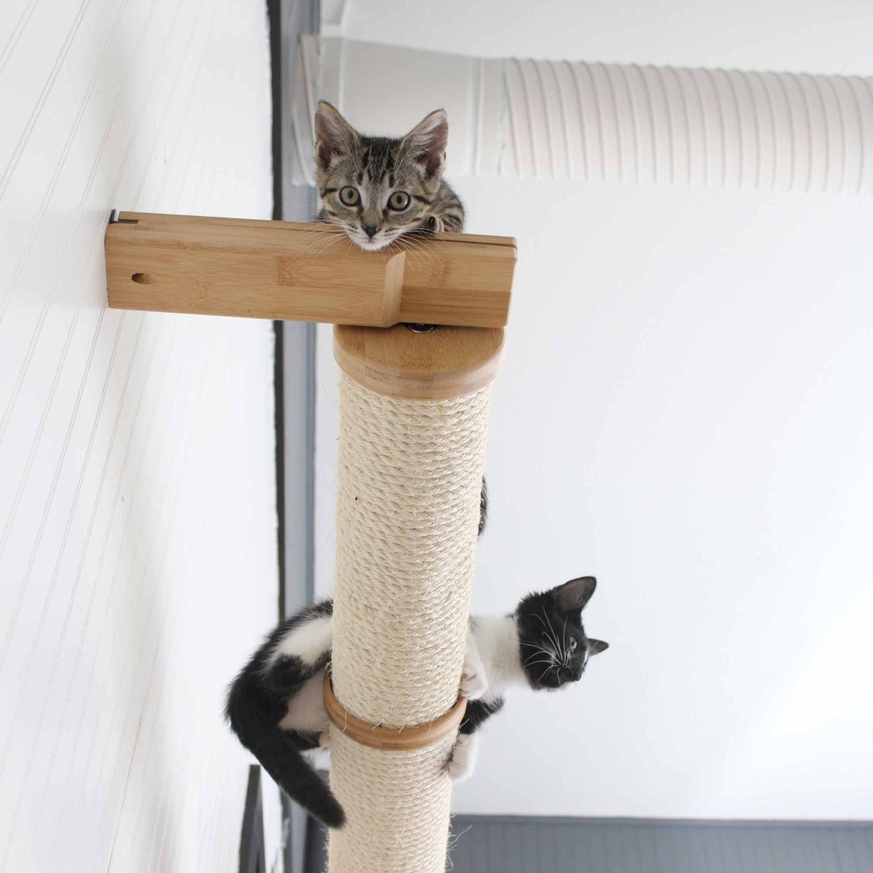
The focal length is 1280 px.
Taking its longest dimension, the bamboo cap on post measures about 11.5 cm.
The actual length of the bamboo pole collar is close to 10.5 cm.
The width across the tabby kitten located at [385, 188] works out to 10.6 cm.
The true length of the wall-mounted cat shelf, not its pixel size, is 27.9 cm.
